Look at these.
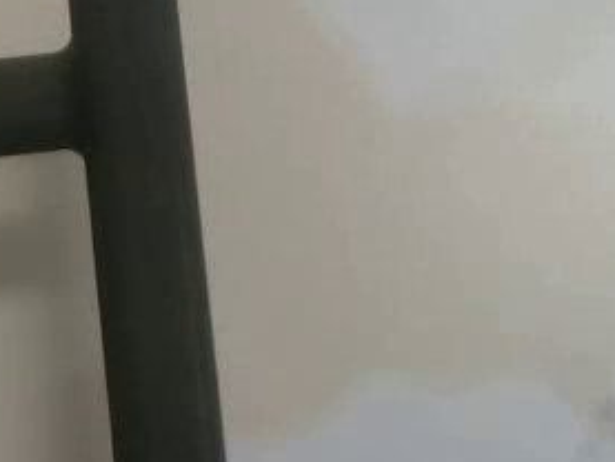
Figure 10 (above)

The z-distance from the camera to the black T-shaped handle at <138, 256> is 0.164 m.
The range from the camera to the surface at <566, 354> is 0.243 m.
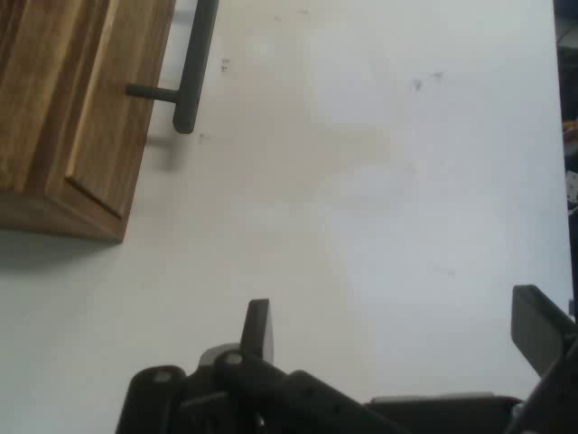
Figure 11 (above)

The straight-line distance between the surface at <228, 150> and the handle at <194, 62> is 0.084 m.
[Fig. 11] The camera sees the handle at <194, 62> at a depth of 0.436 m.
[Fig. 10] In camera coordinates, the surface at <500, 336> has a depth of 0.244 m.
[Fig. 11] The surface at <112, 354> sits 0.445 m from the camera.
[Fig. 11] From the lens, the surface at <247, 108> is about 0.497 m away.
